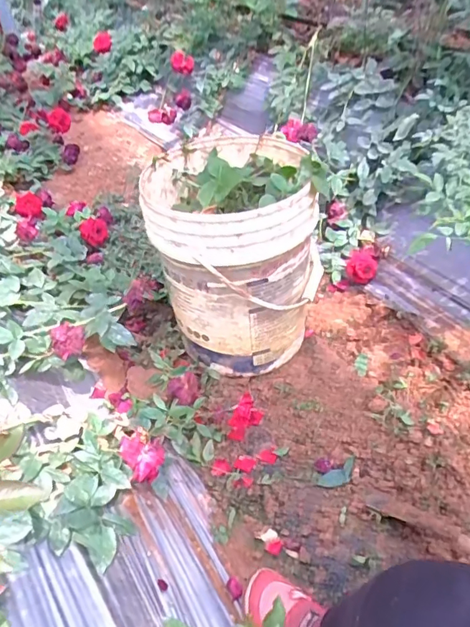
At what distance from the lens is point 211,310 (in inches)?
33.66

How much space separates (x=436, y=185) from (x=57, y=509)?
0.778 metres

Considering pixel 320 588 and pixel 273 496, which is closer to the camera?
pixel 320 588

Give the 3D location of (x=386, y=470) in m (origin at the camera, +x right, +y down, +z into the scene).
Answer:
(0.243, 0.252, 0.798)

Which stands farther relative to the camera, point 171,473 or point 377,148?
point 377,148

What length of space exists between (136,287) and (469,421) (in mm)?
610

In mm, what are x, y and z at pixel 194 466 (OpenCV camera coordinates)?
(-67, 257, 837)

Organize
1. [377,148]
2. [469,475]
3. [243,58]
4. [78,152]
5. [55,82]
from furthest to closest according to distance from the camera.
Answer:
[55,82] → [78,152] → [243,58] → [377,148] → [469,475]

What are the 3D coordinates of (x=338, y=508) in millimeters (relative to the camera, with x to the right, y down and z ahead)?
(159, 301, 768)

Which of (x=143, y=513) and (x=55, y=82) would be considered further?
(x=55, y=82)

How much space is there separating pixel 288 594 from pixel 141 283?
1.621ft

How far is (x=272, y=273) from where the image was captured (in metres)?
0.819

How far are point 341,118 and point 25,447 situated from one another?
1074 mm

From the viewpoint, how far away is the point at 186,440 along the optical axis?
0.857 metres

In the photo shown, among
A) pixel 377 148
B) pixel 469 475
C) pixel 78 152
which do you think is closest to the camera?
pixel 469 475

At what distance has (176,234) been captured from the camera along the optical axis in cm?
75.2

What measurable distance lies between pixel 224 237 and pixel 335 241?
0.550m

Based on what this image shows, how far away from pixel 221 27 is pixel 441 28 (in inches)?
28.40

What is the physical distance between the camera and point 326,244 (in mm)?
1226

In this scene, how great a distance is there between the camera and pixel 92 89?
2071 mm

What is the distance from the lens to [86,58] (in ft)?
6.994

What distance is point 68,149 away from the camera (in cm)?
173.5

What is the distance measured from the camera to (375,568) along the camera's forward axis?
27.59 inches
